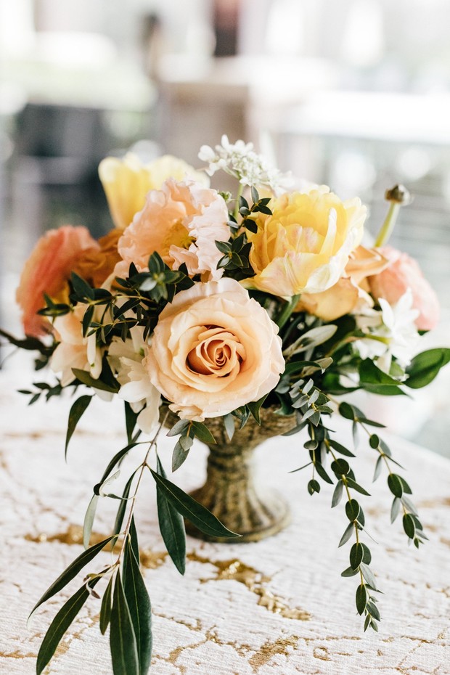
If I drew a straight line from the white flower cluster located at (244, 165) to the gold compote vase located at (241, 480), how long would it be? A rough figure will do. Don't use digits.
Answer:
twenty-seven centimetres
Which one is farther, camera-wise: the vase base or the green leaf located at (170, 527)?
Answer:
the vase base
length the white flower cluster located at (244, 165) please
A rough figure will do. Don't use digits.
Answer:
seven centimetres
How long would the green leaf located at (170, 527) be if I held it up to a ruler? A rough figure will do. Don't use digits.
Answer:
eight centimetres
